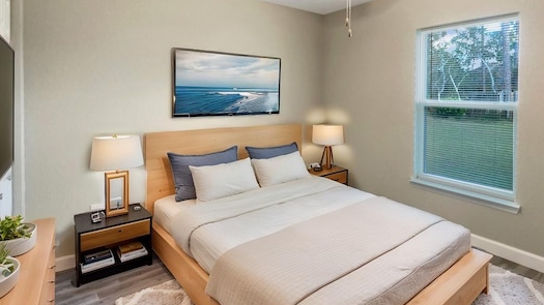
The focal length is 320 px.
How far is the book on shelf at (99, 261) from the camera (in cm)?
264.5
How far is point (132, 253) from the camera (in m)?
2.818
